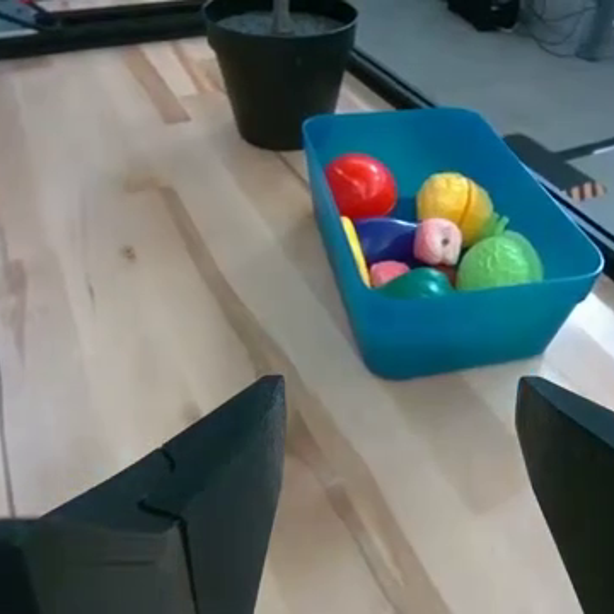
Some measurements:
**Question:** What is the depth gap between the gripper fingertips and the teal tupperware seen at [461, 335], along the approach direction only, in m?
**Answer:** About 0.159m.

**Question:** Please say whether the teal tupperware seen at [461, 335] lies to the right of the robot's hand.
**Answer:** Yes.

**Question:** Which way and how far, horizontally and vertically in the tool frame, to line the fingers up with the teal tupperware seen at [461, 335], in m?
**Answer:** Right: 0.038m / down: 0.056m.

